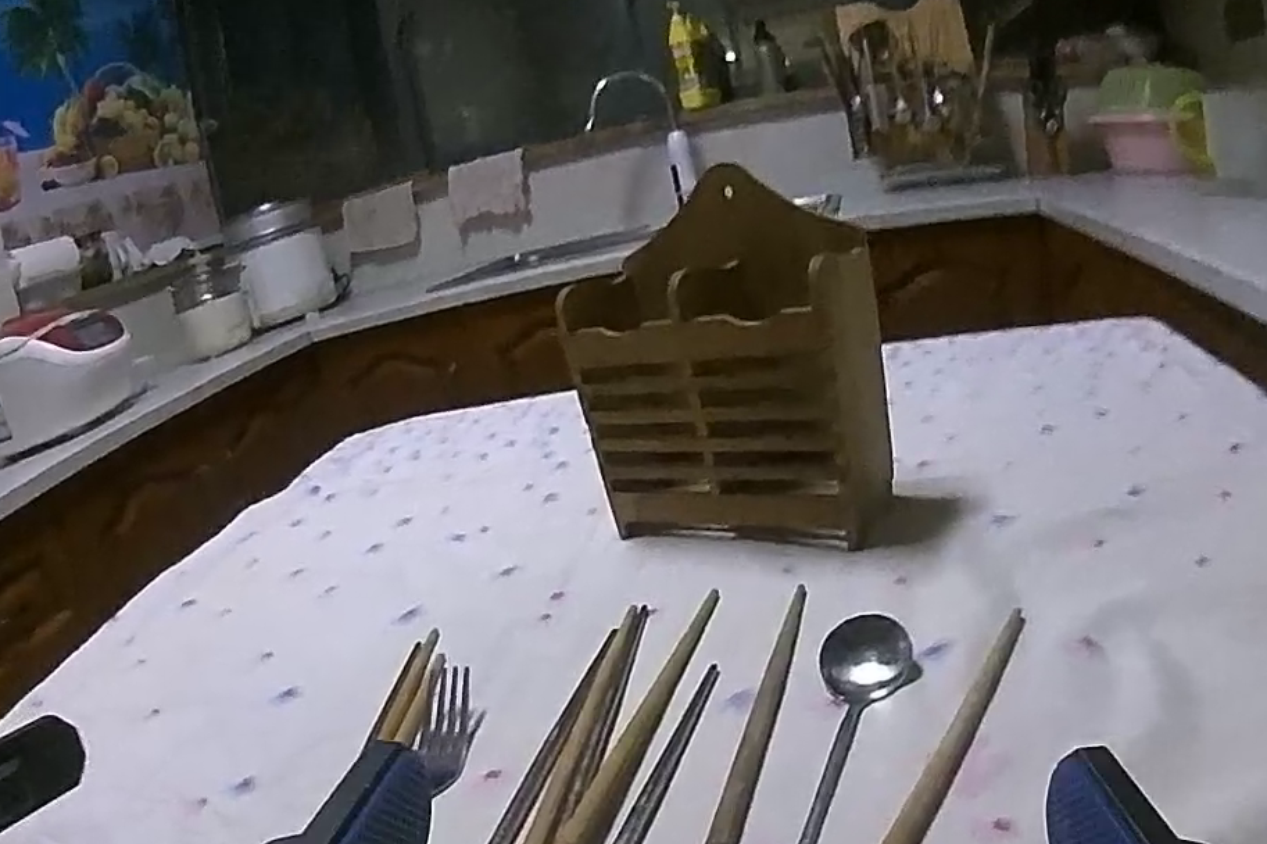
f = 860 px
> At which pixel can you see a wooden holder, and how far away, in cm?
(737, 397), 39.8 centimeters
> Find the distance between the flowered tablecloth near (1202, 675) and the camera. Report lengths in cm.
26.2
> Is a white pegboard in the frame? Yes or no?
No.
